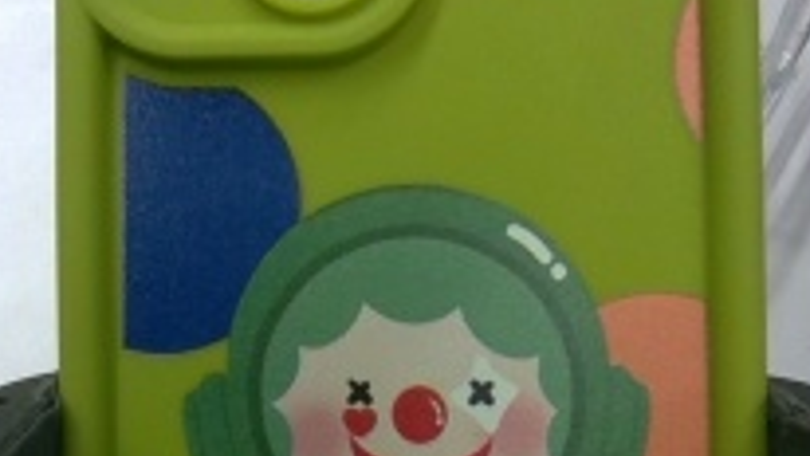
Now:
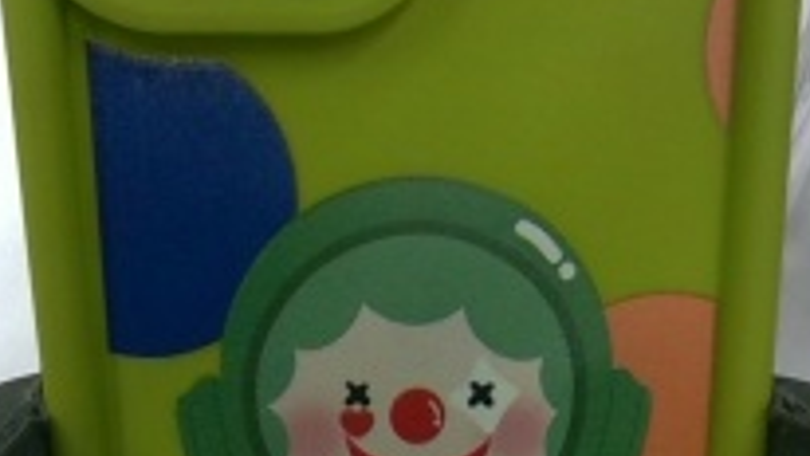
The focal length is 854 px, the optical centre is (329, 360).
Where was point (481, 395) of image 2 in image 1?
moved
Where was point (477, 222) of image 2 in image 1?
moved
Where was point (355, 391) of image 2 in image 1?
moved
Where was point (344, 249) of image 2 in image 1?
moved
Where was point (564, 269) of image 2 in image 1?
moved
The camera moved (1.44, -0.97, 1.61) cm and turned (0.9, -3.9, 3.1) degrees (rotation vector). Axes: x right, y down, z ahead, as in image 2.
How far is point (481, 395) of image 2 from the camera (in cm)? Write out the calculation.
Same point in image 1: it moved, so can't triangulate
Estimated depth ~ 7.9 cm
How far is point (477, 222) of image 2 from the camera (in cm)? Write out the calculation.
Same point in image 1: it moved, so can't triangulate
Estimated depth ~ 7.7 cm
